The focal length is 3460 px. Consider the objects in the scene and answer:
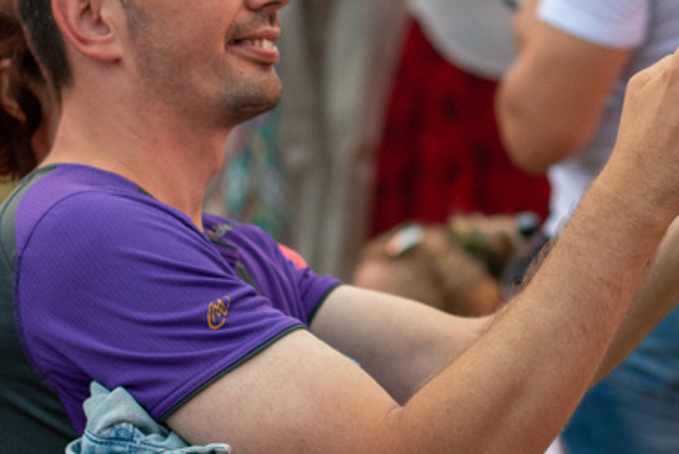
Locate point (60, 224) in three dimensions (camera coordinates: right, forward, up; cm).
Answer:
(-25, 306, 0)

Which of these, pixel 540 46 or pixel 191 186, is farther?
pixel 540 46

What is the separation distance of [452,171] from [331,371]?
612 centimetres

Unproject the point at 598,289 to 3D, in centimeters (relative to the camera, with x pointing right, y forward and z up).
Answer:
(22, 287, -5)

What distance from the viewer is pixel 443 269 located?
637 cm

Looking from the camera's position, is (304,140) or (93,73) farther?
(304,140)

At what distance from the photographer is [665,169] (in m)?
2.88

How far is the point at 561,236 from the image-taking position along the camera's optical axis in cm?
295

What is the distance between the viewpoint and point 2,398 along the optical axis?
3.15 m

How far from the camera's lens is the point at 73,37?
10.9ft

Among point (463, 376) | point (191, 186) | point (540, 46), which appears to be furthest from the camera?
point (540, 46)

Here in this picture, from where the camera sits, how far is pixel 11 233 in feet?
10.2

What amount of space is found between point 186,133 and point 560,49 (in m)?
1.70

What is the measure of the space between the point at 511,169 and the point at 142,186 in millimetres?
5703

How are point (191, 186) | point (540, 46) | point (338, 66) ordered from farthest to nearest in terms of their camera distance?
1. point (338, 66)
2. point (540, 46)
3. point (191, 186)

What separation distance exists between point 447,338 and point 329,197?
645cm

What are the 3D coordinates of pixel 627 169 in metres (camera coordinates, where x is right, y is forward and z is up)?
(0.24, 2.90, 0.05)

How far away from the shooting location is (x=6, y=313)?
3.09m

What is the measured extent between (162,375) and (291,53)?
6.95 m

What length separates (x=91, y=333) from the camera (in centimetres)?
302

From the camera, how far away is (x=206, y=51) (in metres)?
3.32

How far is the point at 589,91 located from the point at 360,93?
15.9 feet

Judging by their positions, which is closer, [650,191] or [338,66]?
[650,191]
